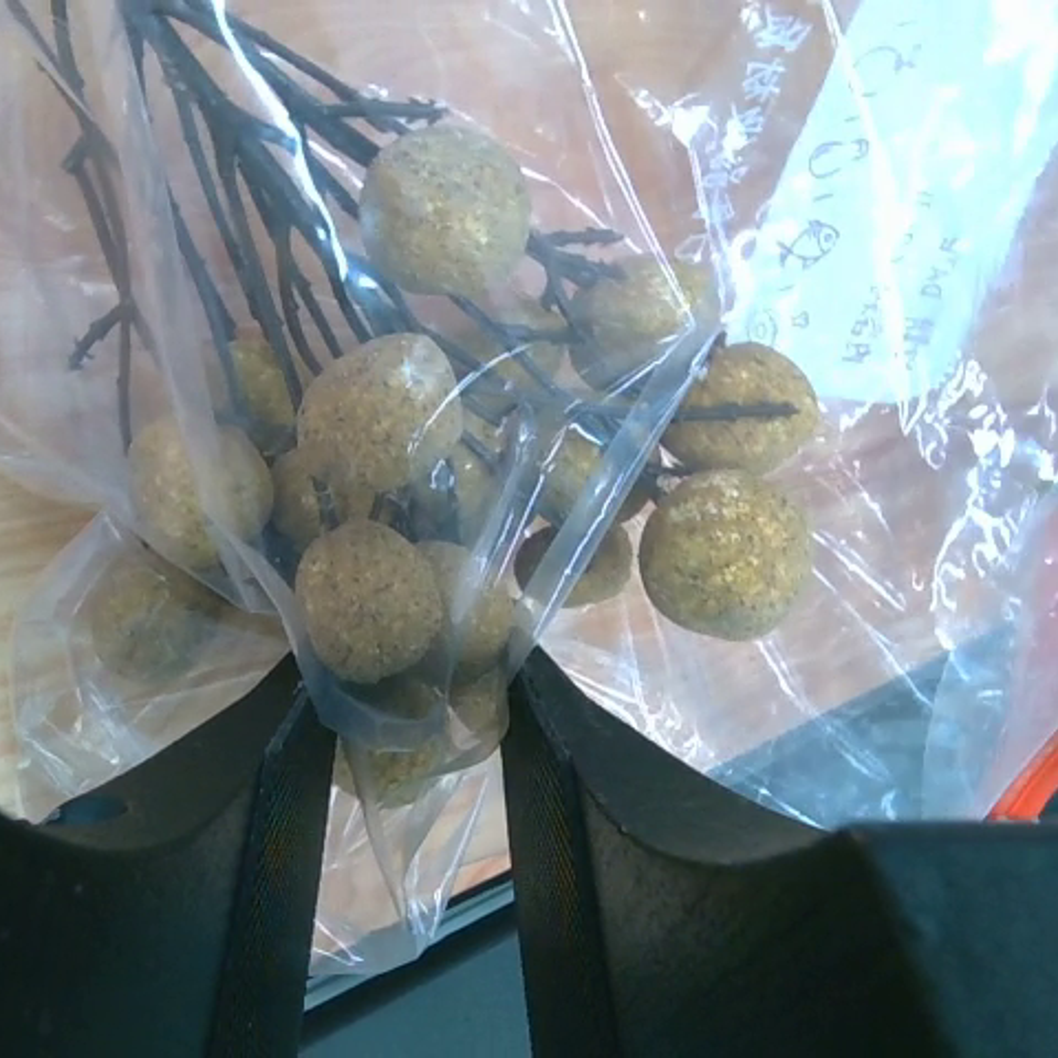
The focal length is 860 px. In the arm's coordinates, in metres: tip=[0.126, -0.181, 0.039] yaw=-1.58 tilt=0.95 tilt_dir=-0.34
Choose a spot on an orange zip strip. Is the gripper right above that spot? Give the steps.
Orange zip strip: at (1039, 781)
Spot straight below the gripper: (418, 653)
Error right in the picture ≈ 0.234 m
Error up in the picture ≈ -0.055 m
Picture right, in the arm's axes = (cos(yaw), sin(yaw)) = (cos(-1.58), sin(-1.58)) = (-0.009, -1.000)
Picture up, in the arm's axes = (-sin(yaw), cos(yaw)) = (1.000, -0.009)
Move = error right · picture right + error up · picture up = 0.234 · (-0.009, -1.000) + (-0.055) · (1.000, -0.009) = (-0.057, -0.234) m
New position = tip + move = (0.126, -0.181) + (-0.057, -0.234) = (0.069, -0.415) m
Length of the move = √((-0.057)² + (-0.234)²) = 0.241 m
Lined up (within 0.02 m)? 0.241 ≥ 0.02, so no
